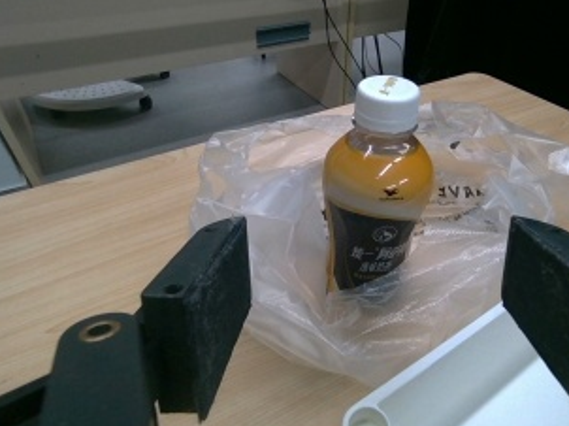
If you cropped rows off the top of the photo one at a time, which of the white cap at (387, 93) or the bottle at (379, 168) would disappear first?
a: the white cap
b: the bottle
a
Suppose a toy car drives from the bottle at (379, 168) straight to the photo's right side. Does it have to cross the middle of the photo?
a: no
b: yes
a
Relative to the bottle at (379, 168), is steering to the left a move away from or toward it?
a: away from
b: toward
a
